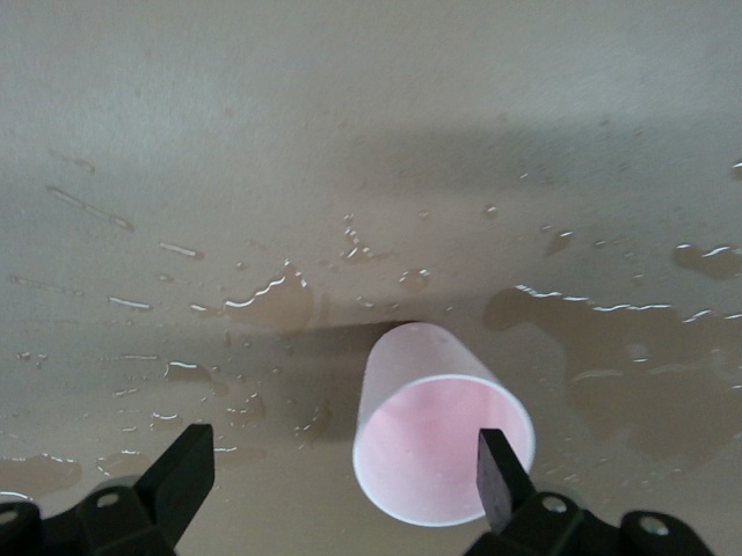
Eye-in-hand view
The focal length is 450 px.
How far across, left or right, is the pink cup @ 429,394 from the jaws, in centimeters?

Right: 4.3 cm

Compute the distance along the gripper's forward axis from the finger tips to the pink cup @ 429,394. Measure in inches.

Approximately 4.1 in

